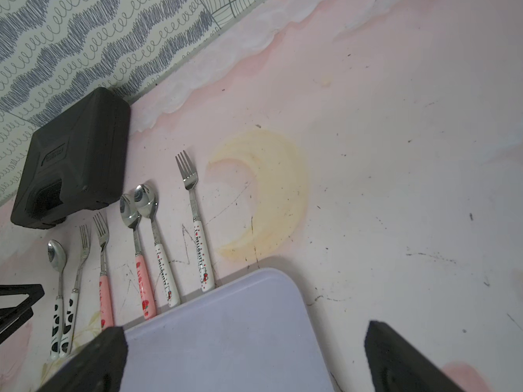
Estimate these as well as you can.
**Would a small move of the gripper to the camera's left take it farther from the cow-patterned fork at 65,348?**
no

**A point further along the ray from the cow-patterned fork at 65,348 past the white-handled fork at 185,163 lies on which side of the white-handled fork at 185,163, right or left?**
right

